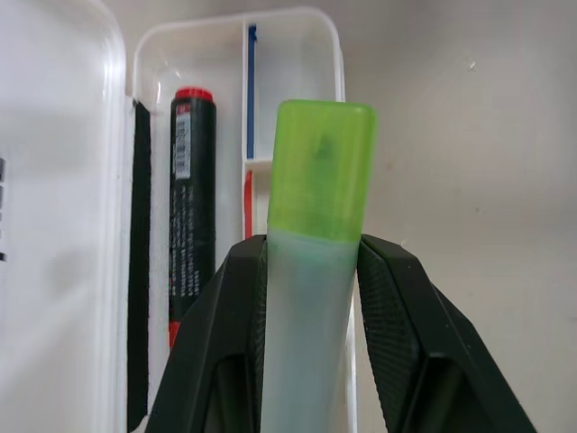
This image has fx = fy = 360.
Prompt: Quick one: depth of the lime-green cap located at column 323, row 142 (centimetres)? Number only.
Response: 9.0

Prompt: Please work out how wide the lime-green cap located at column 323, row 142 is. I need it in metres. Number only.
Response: 0.025

